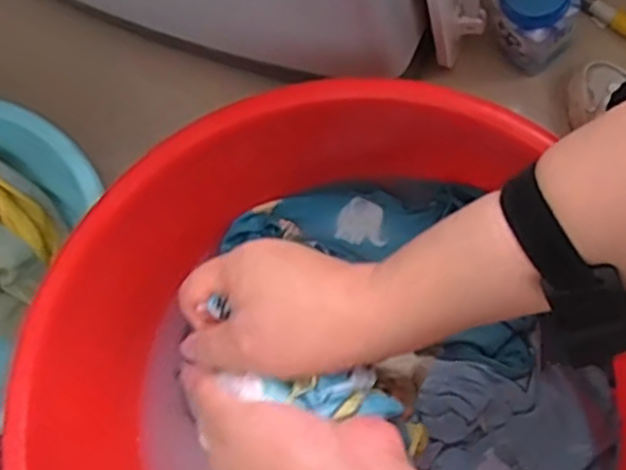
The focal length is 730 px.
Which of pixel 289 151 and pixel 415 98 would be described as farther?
pixel 289 151

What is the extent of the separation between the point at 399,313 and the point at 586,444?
407mm

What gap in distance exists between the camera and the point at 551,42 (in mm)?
766

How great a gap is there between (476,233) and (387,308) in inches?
2.23

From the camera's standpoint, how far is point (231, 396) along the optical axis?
0.368m

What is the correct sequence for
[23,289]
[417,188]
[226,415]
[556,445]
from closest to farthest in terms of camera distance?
[226,415] → [556,445] → [417,188] → [23,289]

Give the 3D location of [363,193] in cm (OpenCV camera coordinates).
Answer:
(5.6, -4.5, 79.5)

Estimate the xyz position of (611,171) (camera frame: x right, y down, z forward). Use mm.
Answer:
(125, -27, 290)

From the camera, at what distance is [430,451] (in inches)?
27.15

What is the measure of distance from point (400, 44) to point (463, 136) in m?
0.137

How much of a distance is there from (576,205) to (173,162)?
0.486 metres

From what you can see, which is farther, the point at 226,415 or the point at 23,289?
the point at 23,289

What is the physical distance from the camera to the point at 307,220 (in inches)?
31.91

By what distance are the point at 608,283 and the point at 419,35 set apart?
1.685 ft

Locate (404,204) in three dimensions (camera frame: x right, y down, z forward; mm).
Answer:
(100, -32, 786)

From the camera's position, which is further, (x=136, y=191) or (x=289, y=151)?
(x=289, y=151)

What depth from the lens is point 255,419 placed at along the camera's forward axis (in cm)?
35.2

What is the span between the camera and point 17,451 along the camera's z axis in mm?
683

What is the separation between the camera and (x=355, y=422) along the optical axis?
1.161 feet

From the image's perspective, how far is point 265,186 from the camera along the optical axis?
813 mm

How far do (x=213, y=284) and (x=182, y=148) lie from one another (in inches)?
13.73

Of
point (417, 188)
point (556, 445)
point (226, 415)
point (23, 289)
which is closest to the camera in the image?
point (226, 415)

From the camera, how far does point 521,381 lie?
69.1 centimetres
